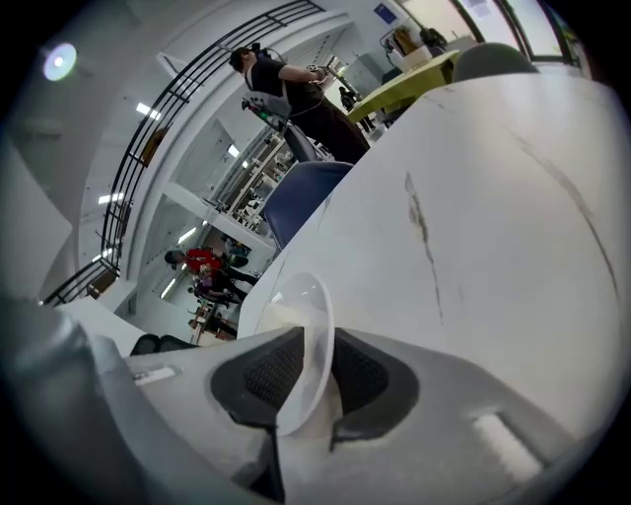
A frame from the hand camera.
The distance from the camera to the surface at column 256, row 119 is 3.077 metres.
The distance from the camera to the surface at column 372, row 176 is 0.186 metres.
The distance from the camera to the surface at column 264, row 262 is 2.792 metres.
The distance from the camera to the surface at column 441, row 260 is 0.078 metres.
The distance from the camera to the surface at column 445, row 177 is 0.098 metres.
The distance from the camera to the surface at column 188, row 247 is 3.743 metres.
